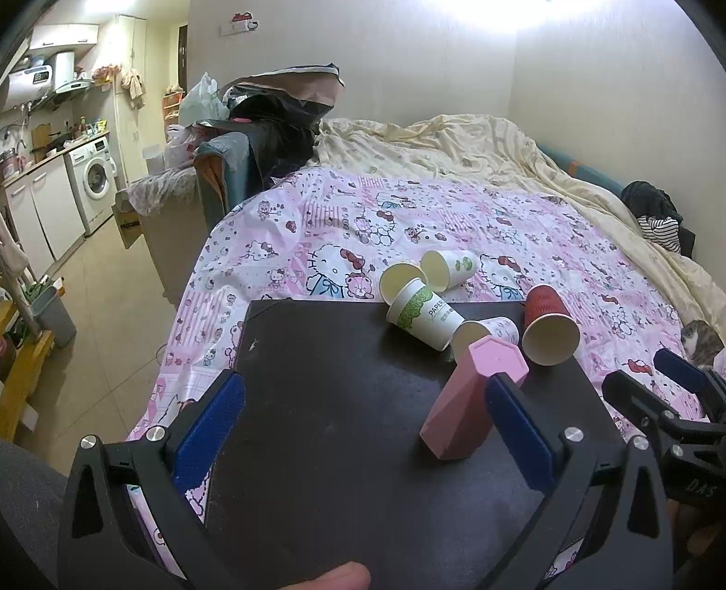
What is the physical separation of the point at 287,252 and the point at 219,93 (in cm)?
124.6

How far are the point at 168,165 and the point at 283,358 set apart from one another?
812mm

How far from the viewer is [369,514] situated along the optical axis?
0.644ft

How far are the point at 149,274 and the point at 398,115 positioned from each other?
171.5cm

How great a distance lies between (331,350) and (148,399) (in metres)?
0.854

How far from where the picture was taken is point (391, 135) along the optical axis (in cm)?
136.9

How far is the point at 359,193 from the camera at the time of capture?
76.5cm

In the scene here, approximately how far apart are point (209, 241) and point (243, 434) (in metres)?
0.366

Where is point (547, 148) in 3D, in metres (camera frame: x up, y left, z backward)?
(0.817, -1.033, -1.175)

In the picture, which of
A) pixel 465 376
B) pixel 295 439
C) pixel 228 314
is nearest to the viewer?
pixel 465 376

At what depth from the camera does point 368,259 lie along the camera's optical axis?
510 mm

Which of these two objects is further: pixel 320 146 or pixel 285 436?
pixel 320 146

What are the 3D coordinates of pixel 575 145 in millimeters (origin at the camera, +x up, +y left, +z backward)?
(769, -1098, -1003)

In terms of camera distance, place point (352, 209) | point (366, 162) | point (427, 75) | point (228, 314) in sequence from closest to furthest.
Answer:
1. point (228, 314)
2. point (352, 209)
3. point (366, 162)
4. point (427, 75)

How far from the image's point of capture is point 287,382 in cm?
30.0

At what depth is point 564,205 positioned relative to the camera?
0.873 m

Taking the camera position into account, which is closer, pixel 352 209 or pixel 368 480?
pixel 368 480

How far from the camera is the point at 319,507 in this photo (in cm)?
19.8

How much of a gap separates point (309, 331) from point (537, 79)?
6.339 feet

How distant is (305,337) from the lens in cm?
35.7

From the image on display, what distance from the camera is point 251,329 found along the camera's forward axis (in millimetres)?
355

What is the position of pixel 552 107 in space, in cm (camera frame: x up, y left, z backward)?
(107.4, -108.8, -107.8)

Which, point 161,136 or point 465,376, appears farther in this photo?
point 161,136
